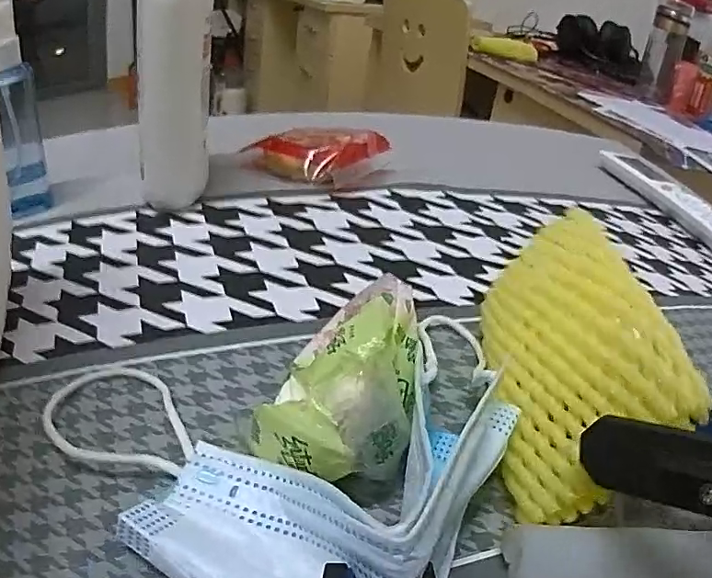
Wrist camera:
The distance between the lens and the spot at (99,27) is 314 cm.
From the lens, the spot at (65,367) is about 19 cm away.
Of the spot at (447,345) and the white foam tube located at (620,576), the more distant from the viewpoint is the spot at (447,345).
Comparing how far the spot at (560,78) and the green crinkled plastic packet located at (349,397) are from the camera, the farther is the spot at (560,78).
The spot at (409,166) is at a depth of 38 cm.
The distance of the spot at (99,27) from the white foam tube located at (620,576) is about 392 cm.
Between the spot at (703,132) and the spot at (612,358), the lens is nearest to the spot at (612,358).
